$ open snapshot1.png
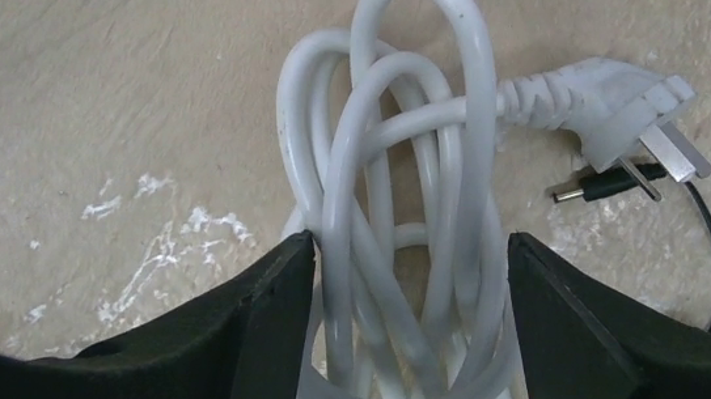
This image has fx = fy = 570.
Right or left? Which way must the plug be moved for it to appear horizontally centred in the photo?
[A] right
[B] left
B
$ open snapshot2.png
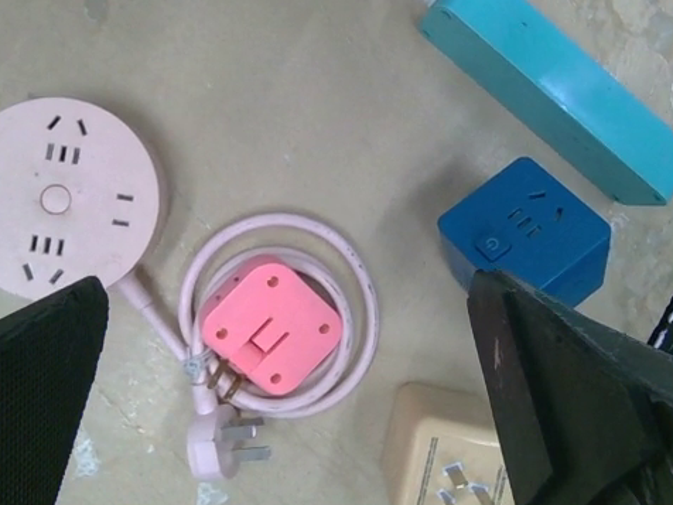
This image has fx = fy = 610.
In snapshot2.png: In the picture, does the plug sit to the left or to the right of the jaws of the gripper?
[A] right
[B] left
B
